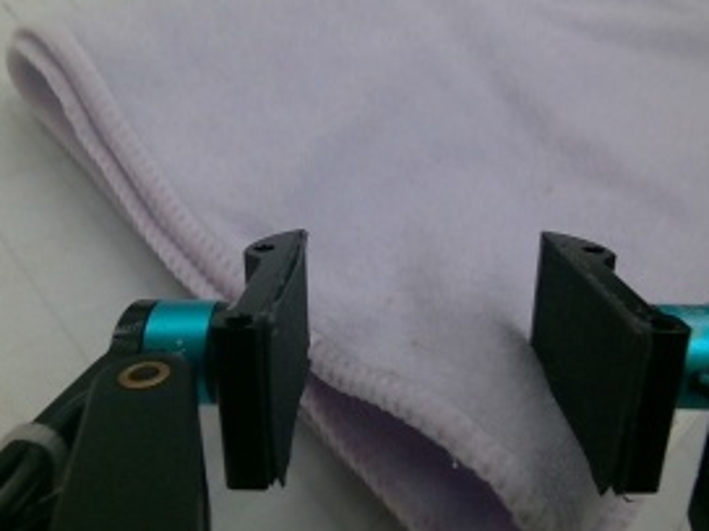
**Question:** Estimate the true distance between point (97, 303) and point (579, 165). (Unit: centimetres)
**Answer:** 15.4

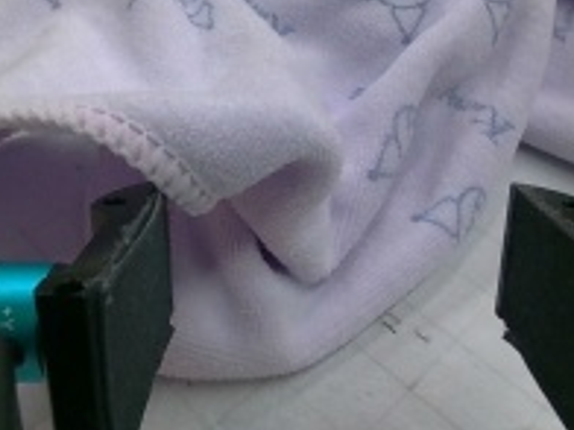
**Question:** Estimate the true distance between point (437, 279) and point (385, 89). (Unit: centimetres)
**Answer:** 5.2

